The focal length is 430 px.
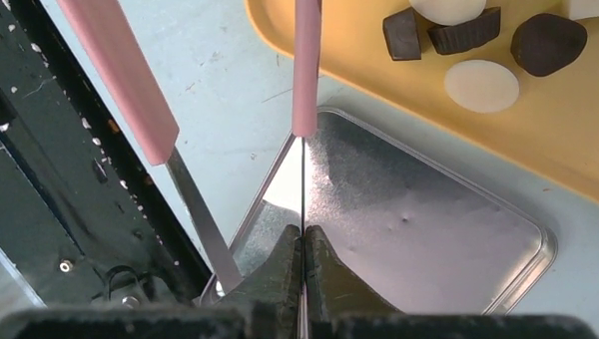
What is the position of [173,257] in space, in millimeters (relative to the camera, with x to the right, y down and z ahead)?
(-91, 64, 311)

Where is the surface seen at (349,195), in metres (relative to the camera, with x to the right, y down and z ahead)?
(0.033, 0.017, 0.279)

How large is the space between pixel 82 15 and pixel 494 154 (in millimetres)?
226

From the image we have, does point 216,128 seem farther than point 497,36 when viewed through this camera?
Yes

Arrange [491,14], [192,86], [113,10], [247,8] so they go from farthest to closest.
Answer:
[192,86] > [247,8] > [491,14] > [113,10]

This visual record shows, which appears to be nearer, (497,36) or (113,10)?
(113,10)

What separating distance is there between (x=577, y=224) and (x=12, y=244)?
1.295ft

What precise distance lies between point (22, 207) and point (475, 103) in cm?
31.0

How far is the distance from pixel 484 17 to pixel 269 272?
0.612ft

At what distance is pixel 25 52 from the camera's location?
10.76 inches

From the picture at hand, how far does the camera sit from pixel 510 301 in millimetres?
291

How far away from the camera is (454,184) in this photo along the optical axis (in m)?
0.268

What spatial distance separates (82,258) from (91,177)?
0.064 m

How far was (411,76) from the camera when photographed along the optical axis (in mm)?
249

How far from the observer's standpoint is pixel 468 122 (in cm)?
25.2

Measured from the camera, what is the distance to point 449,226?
278 millimetres

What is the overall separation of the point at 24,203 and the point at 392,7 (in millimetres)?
281

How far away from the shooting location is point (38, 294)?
330 millimetres

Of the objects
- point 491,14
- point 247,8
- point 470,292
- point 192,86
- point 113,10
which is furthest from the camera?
point 470,292

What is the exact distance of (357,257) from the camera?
29.3cm

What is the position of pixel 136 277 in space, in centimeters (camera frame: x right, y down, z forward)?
(-12.0, 8.0, 31.6)

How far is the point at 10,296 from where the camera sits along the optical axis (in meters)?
0.336
